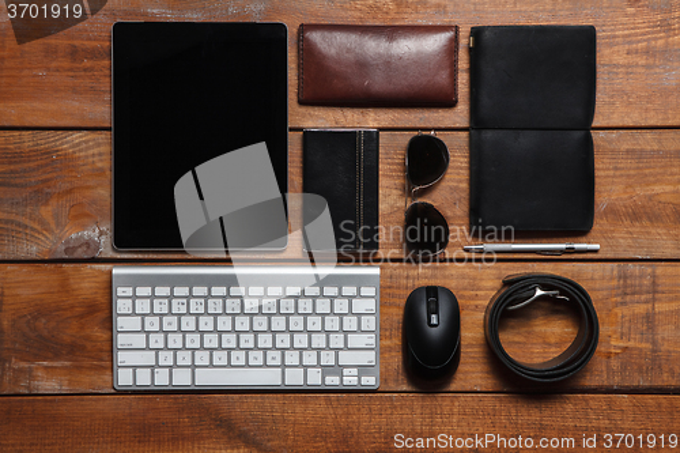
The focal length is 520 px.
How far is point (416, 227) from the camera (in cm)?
56.1
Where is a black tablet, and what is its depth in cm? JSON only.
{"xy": [191, 114], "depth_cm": 55.0}
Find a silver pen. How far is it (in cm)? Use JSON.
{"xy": [533, 248], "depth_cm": 56.1}
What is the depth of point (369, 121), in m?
0.564
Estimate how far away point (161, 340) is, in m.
0.558
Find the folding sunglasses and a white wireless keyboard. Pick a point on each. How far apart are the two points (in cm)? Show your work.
Folding sunglasses: pixel (423, 212), depth ≈ 55.7 cm
White wireless keyboard: pixel (246, 328), depth ≈ 56.1 cm
Difference in the image plane ≈ 22.6 cm
Depth difference = 56.1 - 55.7 = 0.4 cm
Total distance = sqrt(difference in the image plane^2 + depth difference^2) = sqrt(22.6^2 + 0.4^2) = 22.6 cm
